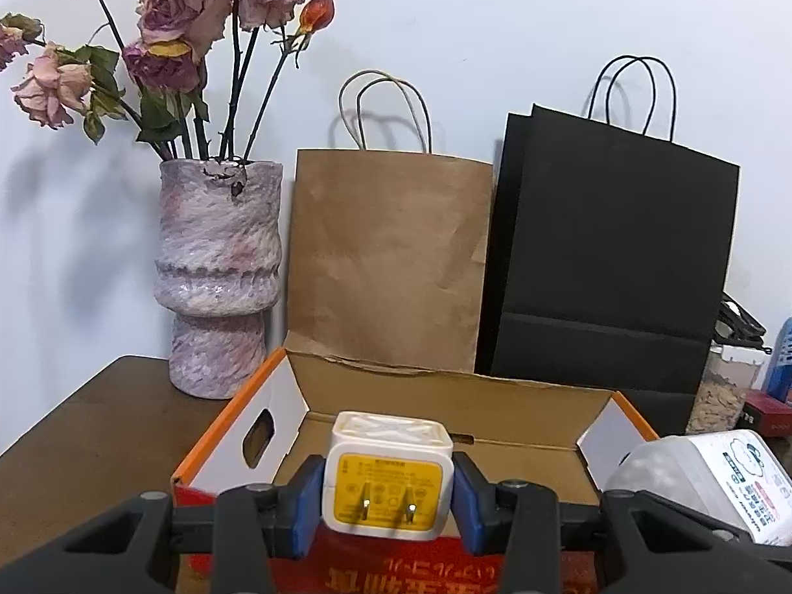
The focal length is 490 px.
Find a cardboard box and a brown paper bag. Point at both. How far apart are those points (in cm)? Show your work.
Cardboard box: at (558, 438), depth ~ 45.9 cm
Brown paper bag: at (389, 233), depth ~ 47.7 cm
Difference in the image plane ~ 26.6 cm
Depth difference = 47.7 - 45.9 = 1.8 cm
Distance = sqrt(difference in the image plane**2 + depth difference**2) = sqrt(26.6**2 + 1.8**2) = 26.7 cm
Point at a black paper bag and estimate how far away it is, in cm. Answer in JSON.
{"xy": [612, 227], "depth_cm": 42.6}
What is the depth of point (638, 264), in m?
0.43
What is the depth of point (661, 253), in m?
0.43
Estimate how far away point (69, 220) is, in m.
0.53
